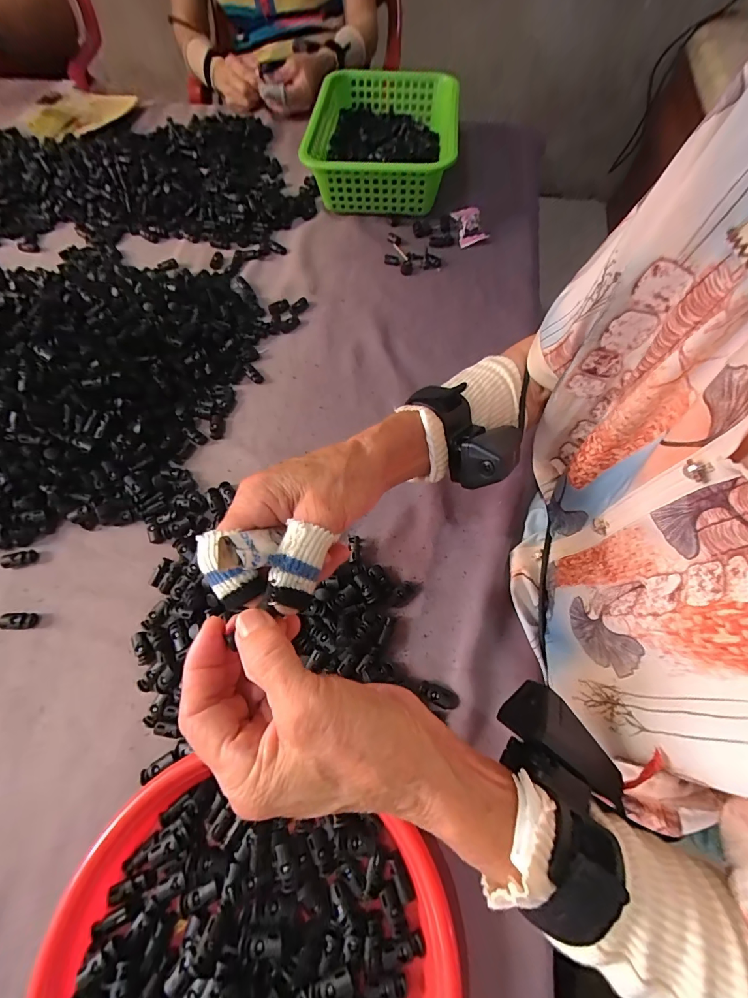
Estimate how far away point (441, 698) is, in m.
0.32
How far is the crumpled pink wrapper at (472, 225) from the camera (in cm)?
57.9
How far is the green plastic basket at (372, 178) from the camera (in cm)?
62.2
